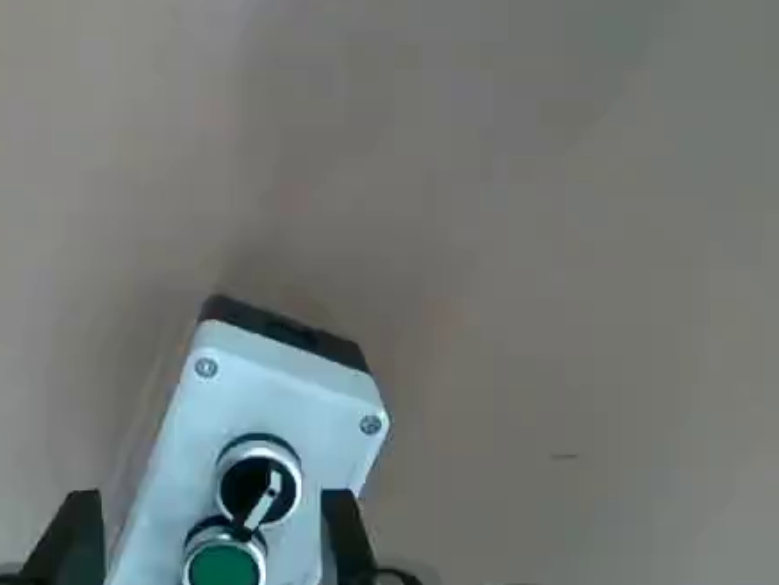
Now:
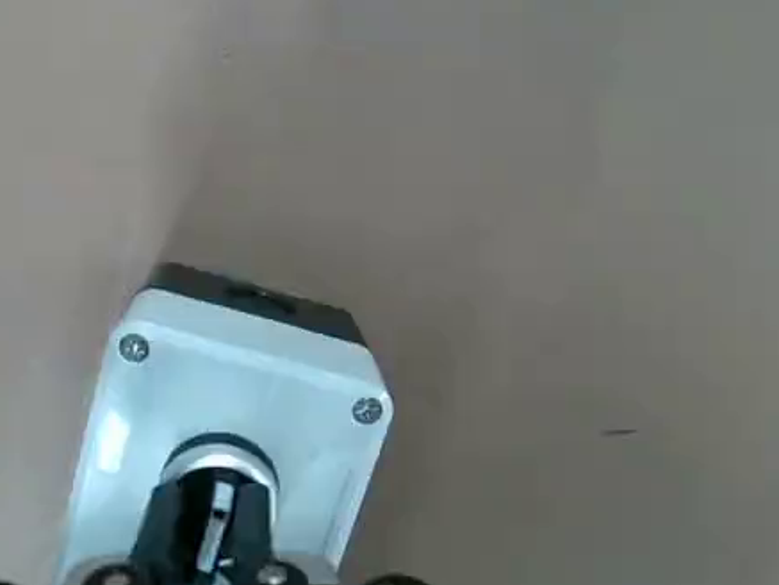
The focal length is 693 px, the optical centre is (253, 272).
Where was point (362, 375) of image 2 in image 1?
[368, 398]
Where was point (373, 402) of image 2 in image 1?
[375, 418]
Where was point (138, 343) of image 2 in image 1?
[208, 364]
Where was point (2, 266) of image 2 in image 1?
[83, 285]
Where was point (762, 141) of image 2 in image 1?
[694, 233]
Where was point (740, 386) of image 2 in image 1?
[666, 425]
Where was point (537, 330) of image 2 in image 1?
[506, 368]
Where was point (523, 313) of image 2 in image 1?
[495, 353]
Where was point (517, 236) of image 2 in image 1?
[496, 292]
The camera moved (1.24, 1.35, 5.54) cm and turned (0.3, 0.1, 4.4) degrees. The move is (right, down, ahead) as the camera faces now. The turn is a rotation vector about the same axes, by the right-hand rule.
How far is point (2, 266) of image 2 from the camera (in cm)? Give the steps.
In image 1: (83, 285)
Lens distortion: small
With the camera's turn undone = (83, 285) rotated by (-0.3, -0.1, -4.4) degrees = (83, 302)
Disparity in x = 83 − 2 = 81 px
Pixels from centre = 83 − 253 = -170 px
Depth = (focal length × move right − pixels from centre × move ahead) ÷ disparity = (693 × 1.24 − (-170) × 5.54) ÷ 81 = (859.32 − (-941.8)) ÷ 81 = 1801.12 ÷ 81 = 22.2 cm
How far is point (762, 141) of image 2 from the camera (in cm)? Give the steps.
In image 1: (694, 233)
Lens distortion: small
With the camera's turn undone = (694, 233) rotated by (-0.3, -0.1, -4.4) degrees = (688, 203)
Disparity in x = 688 − 762 = -74 px
Pixels from centre = 688 − 253 = 435 px
Depth = (focal length × move right − pixels from centre × move ahead) ÷ disparity = (693 × 1.24 − 435 × 5.54) ÷ (-74) = (859.32 − 2409.9) ÷ (-74) = -1550.58 ÷ (-74) = 21.0 cm
